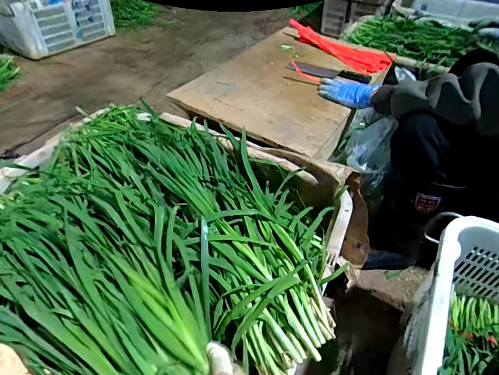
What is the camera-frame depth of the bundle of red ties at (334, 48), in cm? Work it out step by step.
Edges: (289, 23), (393, 61)
Real size across the view ≈ 39.7 cm
Size in pixels = √((393 − 289)² + (61 − 23)²) = 111 px
Focal length ≈ 310 px
Depth = focal length × real size / size in pixels = 310 × 39.7 / 111 = 110.9 cm
